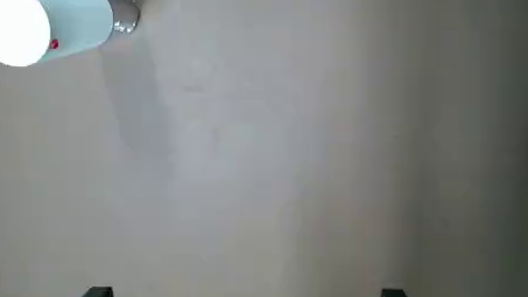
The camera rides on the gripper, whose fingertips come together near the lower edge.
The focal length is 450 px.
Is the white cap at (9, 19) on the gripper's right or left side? Going by the photo, left.
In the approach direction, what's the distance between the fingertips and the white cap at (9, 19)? About 7.1 inches.
